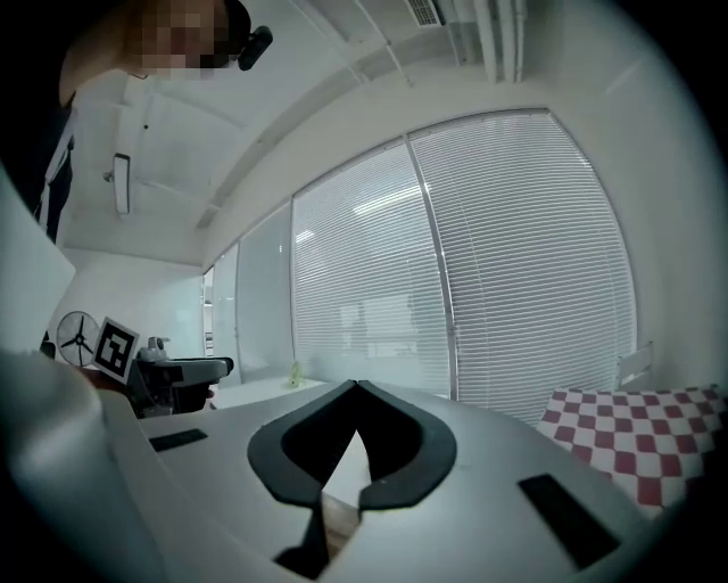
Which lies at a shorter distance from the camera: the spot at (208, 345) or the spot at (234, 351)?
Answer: The spot at (234, 351) is the nearer one.
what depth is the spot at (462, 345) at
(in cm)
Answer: Roughly 71 cm from the viewpoint.
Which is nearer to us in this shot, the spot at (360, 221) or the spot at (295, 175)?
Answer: The spot at (360, 221) is nearer.
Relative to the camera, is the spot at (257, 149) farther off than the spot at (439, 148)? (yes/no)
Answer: Yes
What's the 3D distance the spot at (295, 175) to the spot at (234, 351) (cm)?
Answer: It's about 196 cm.
